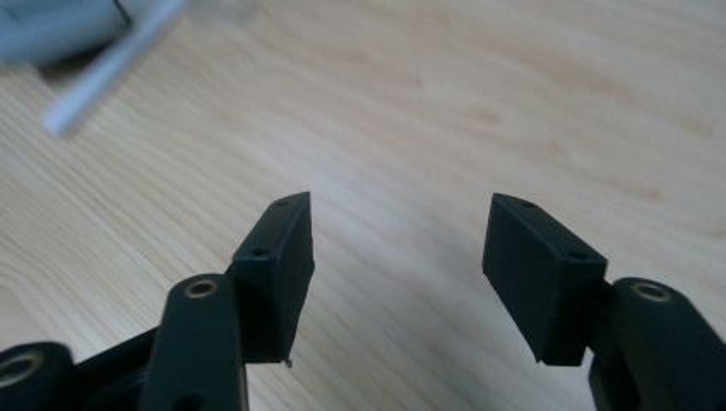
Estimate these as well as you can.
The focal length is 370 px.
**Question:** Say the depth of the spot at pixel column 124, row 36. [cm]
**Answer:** 24.2 cm

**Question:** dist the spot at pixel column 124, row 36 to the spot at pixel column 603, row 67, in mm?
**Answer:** 305 mm

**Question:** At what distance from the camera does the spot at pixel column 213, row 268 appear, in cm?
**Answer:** 16.0 cm

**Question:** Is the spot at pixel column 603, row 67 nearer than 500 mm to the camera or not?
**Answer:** Yes

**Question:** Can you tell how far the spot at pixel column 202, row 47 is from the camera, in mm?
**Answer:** 238 mm

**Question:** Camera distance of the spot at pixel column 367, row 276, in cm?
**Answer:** 15.8 cm

